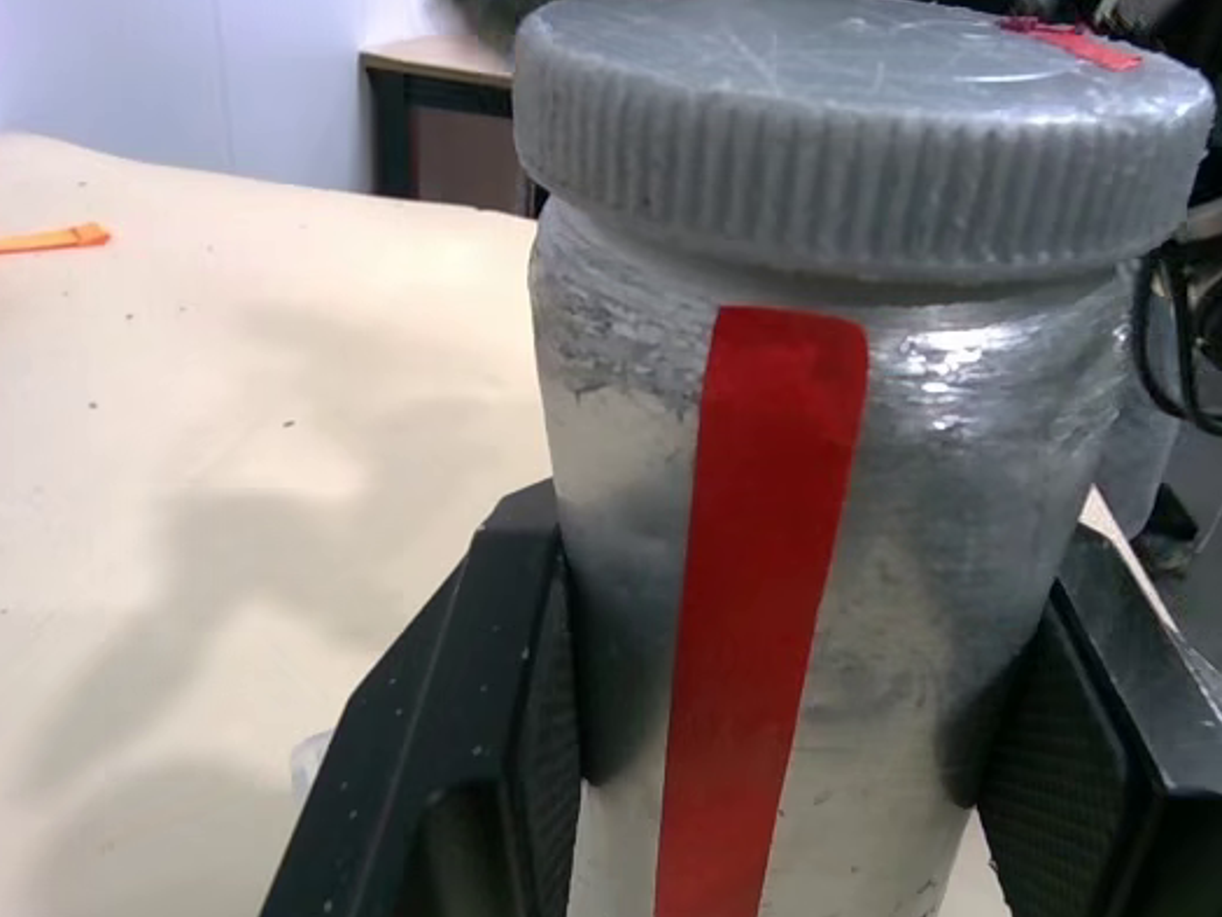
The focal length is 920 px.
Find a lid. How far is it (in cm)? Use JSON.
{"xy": [871, 136], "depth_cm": 5.2}
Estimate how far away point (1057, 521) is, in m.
0.065
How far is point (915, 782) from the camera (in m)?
0.073
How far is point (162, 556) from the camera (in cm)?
31.1
